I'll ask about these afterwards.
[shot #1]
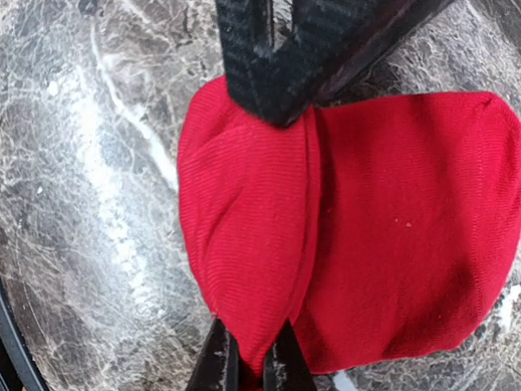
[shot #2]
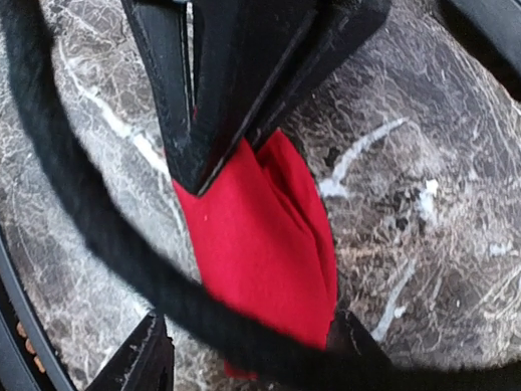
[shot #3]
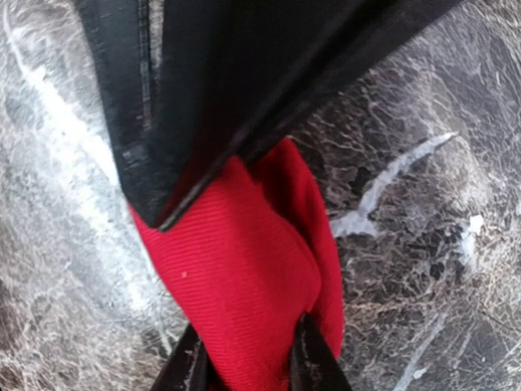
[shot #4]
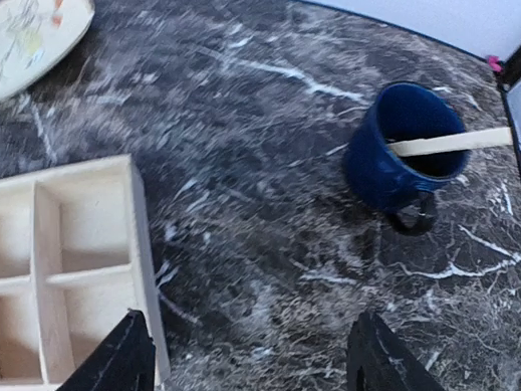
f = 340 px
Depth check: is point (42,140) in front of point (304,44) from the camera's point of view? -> Yes.
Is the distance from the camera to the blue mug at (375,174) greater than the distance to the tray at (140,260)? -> Yes.
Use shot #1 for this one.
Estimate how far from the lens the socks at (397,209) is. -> About 3.8 inches.
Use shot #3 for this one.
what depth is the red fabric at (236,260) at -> Estimated at 2.5 inches.
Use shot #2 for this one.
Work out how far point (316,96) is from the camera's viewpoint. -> Somewhere near 5.5 inches.
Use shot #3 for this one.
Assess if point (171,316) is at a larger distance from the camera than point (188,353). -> Yes.
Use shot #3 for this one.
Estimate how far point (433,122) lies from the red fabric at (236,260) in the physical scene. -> About 3.2 inches, straight-line.
